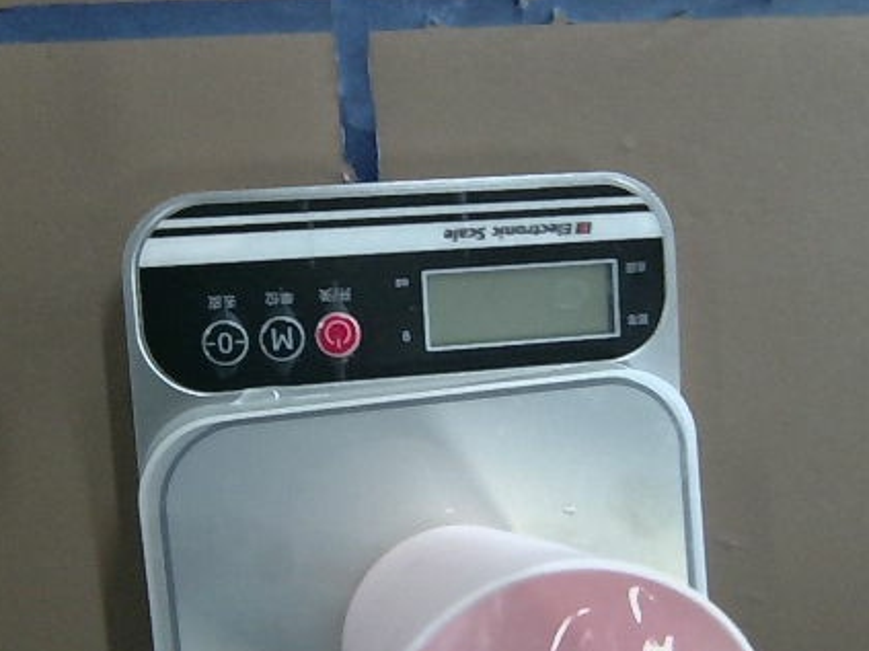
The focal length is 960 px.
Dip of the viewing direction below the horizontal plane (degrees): 77°
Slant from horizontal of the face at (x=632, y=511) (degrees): 2°
